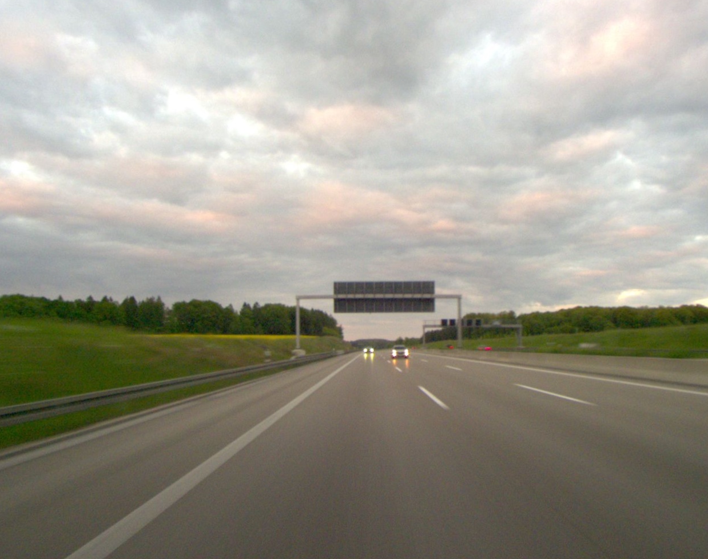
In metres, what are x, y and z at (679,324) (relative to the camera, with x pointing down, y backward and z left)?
(5.46, -61.20, -39.07)

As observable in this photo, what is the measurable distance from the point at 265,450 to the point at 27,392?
7.45 meters

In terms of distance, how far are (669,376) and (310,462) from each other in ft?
50.1

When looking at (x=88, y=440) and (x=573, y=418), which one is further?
(x=573, y=418)

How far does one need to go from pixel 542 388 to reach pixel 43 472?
15144mm

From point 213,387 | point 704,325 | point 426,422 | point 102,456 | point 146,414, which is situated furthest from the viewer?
point 704,325

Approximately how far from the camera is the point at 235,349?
130 ft

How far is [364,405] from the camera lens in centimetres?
1397

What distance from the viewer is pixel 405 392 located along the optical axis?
17.3 meters

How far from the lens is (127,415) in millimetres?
12553

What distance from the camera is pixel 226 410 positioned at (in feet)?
45.6

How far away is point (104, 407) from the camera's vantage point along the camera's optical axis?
10.7 metres

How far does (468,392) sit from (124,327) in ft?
48.8

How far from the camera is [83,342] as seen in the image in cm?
1852

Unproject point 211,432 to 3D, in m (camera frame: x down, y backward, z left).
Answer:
(3.09, -10.26, 2.87)

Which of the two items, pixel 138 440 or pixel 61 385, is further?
pixel 61 385

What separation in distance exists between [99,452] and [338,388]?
1166 centimetres

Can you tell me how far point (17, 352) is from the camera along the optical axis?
47.7 feet

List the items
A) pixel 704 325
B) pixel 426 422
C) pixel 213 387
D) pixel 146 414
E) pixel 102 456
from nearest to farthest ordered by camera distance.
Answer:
pixel 102 456
pixel 426 422
pixel 146 414
pixel 213 387
pixel 704 325

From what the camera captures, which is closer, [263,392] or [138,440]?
[138,440]

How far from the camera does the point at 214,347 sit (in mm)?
35487

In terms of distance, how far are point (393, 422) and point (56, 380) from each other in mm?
9660

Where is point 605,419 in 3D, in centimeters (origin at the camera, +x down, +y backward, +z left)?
(294, -1052, -531)
